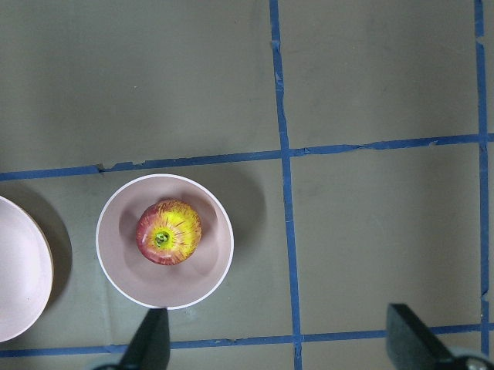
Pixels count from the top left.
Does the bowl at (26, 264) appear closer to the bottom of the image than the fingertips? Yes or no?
No
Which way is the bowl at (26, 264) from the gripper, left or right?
left
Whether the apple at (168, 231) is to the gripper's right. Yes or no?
No
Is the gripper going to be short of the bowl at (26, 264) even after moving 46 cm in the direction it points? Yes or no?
No
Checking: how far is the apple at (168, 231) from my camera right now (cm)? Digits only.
38.3
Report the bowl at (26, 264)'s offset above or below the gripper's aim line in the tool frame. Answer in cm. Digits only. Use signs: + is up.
-7.1
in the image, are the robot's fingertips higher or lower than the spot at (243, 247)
Lower
